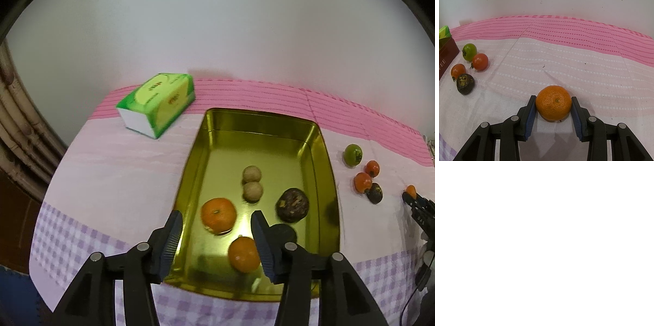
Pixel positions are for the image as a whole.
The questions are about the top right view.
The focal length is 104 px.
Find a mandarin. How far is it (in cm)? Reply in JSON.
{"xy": [553, 102], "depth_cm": 10.0}
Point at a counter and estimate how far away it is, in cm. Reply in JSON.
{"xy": [586, 66], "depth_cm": 17.2}
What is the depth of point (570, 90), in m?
0.141
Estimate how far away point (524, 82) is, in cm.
14.5
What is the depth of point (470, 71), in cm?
15.4
